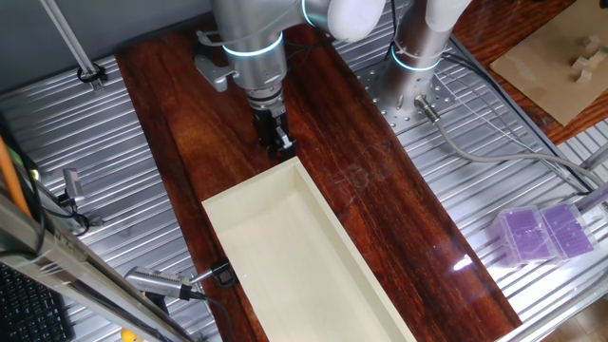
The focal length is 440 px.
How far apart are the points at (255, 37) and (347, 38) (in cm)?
14.2
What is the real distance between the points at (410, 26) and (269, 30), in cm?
44.3
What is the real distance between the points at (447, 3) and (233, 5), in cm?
48.3
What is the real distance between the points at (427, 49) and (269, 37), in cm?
48.3
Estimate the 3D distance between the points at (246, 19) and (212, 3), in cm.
5.7
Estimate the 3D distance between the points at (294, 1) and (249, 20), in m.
0.07
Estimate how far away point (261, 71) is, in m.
0.72
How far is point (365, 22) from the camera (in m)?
0.64
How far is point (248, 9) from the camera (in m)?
0.64
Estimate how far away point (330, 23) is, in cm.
62.9
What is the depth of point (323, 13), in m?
0.63
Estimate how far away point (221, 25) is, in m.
0.67
